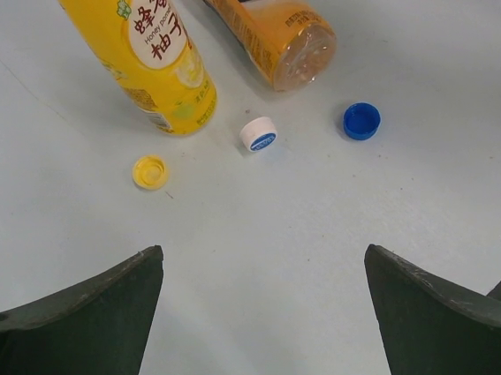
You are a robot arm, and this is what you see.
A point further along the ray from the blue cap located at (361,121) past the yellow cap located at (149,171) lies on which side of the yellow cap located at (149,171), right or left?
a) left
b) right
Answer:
a) left
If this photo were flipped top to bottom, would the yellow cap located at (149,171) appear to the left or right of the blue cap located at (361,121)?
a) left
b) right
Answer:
a) left
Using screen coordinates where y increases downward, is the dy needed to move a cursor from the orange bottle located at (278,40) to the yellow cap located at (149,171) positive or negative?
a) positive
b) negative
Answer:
a) positive
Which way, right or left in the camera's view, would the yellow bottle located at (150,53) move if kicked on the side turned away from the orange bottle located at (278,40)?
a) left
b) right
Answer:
b) right
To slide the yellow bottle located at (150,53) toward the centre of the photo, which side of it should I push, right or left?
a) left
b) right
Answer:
a) left
